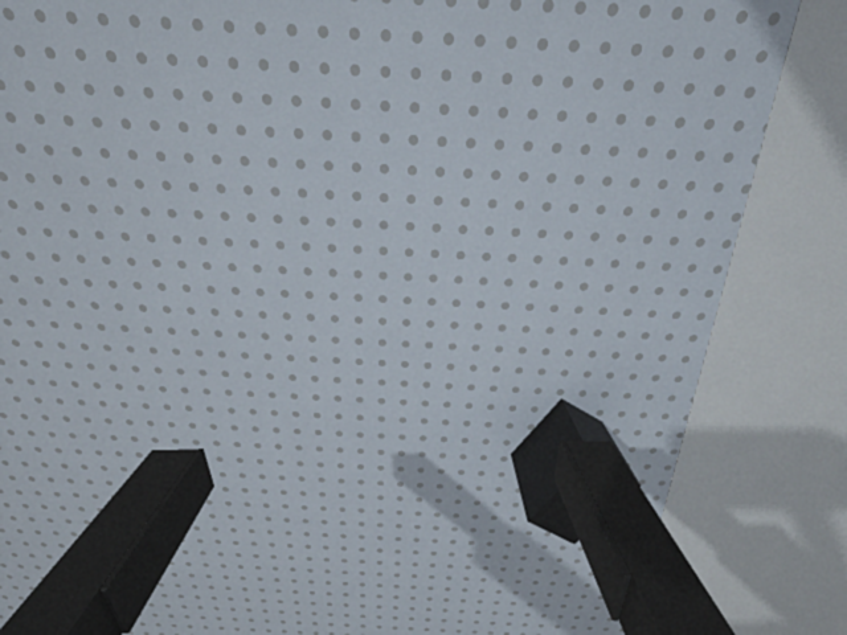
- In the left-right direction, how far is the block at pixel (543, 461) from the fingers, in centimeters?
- 6 cm right
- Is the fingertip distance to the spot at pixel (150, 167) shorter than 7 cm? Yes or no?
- no
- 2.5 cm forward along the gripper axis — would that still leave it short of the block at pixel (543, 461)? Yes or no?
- yes
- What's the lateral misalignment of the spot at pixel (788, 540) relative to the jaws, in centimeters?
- 20 cm right
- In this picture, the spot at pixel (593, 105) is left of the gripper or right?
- right
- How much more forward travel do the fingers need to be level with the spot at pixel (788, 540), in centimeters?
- roughly 5 cm
